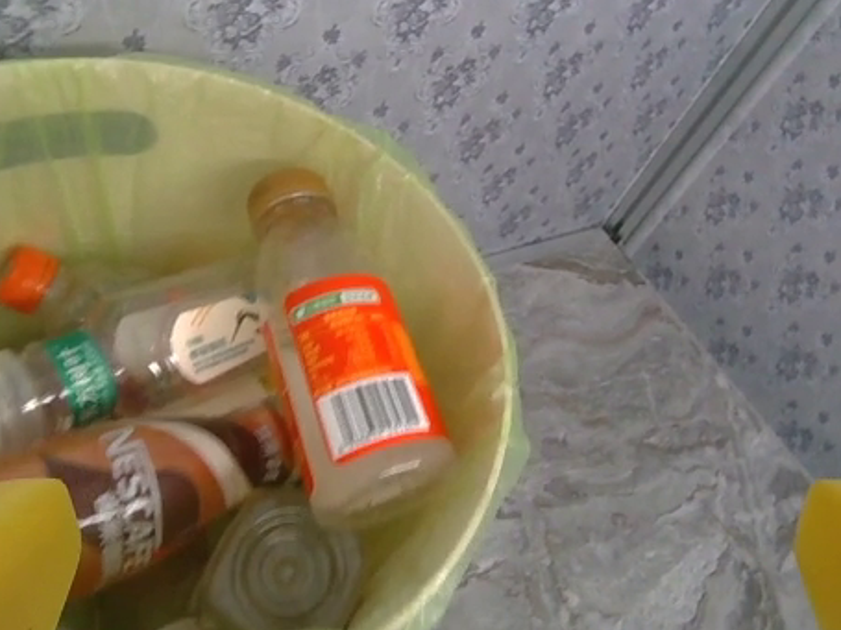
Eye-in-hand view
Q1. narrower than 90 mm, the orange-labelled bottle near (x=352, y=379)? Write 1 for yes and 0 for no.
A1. 1

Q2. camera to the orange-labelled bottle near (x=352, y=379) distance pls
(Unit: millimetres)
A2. 270 mm.

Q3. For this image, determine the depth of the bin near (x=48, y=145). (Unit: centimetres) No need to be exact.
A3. 32 cm.

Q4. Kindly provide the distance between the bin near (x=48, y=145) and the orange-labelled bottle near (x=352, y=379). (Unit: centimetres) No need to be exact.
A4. 18 cm.

